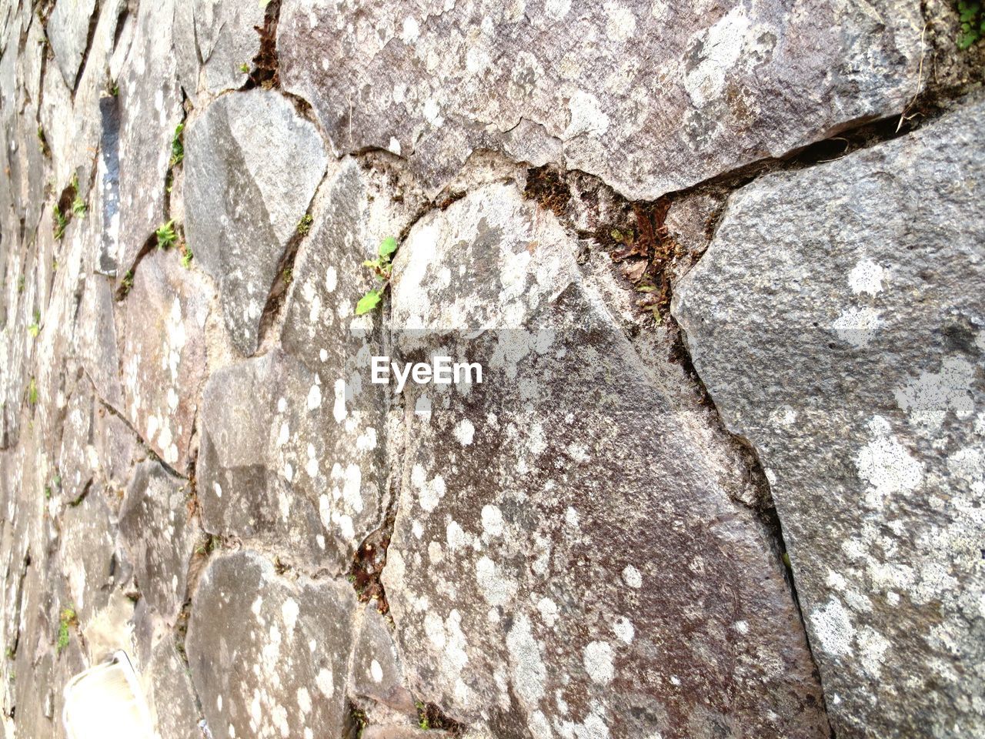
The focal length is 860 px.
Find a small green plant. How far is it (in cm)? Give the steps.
Location: (380, 274)
Endpoints: (362, 314), (392, 236)
Span in pixels = √((392 - 362)² + (314 - 236)²) = 84 px
Real span ≈ 9.3 cm
Depth = focal length × real span / span in pixels = 860 × 9.3 / 84 = 95.2 cm
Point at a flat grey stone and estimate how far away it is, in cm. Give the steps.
Location: (247, 196)
Endpoints: (235, 346), (257, 90)
Span in pixels = √((257 - 235)² + (346 - 90)²) = 257 px
Real span ≈ 34.7 cm
Depth = focal length × real span / span in pixels = 860 × 34.7 / 257 = 116.1 cm
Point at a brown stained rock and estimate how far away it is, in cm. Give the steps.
Location: (165, 355)
Endpoints: (162, 250), (165, 461)
Span in pixels = √((165 - 162)² + (461 - 250)²) = 211 px
Real span ≈ 33.8 cm
Depth = focal length × real span / span in pixels = 860 × 33.8 / 211 = 137.8 cm
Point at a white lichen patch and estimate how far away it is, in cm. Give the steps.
Location: (886, 464)
Endpoints: (875, 416), (893, 495)
Span in pixels = √((893 - 875)² + (495 - 416)²) = 81 px
Real span ≈ 5.9 cm
Depth = focal length × real span / span in pixels = 860 × 5.9 / 81 = 62.6 cm
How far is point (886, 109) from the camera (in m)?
0.63
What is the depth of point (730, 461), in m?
0.70
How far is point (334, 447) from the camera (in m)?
1.03
